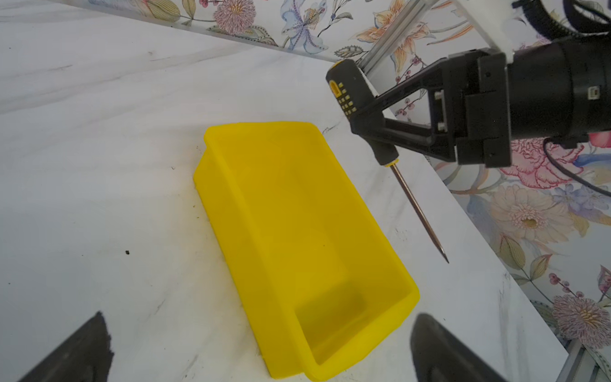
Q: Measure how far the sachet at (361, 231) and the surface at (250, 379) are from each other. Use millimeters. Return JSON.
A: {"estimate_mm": null}
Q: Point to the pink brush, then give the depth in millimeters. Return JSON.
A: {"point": null, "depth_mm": null}
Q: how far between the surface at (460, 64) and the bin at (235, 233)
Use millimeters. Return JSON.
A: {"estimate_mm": 219}
